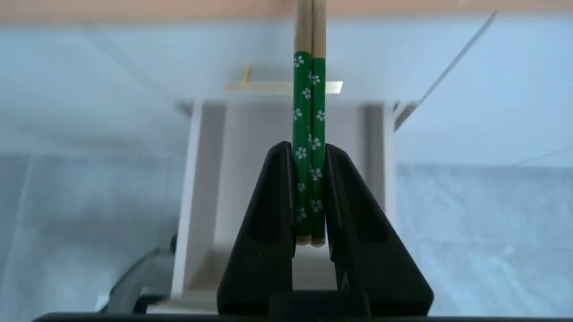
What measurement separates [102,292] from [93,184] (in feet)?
1.24

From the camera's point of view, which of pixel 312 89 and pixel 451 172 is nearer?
pixel 312 89

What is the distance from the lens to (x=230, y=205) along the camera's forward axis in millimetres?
606

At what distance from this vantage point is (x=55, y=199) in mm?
1056

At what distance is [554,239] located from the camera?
2.932 ft

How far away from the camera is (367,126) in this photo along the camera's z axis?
645mm

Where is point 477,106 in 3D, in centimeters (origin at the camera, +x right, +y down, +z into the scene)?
(30.1, -8.5, 45.9)

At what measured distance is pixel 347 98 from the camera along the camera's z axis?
446mm

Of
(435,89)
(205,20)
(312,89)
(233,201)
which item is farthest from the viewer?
(233,201)

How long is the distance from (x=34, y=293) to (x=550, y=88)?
59.55 inches

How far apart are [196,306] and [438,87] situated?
0.47 meters

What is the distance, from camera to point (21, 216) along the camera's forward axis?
3.396ft

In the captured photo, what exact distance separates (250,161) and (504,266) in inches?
33.96

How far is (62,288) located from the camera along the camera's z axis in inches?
40.24

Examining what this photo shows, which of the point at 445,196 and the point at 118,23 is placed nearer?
the point at 118,23

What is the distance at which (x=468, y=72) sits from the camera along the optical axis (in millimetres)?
355

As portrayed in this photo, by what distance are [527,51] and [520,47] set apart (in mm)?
15

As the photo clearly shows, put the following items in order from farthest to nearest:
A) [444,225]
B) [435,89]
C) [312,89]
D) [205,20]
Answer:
[444,225]
[435,89]
[205,20]
[312,89]

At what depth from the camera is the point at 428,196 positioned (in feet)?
3.08

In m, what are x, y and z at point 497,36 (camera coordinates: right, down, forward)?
(0.208, -0.123, 0.288)

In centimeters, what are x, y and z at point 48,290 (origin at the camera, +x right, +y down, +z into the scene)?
(-84.0, 45.8, 102.5)

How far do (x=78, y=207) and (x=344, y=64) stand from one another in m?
1.11

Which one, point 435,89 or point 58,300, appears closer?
point 435,89
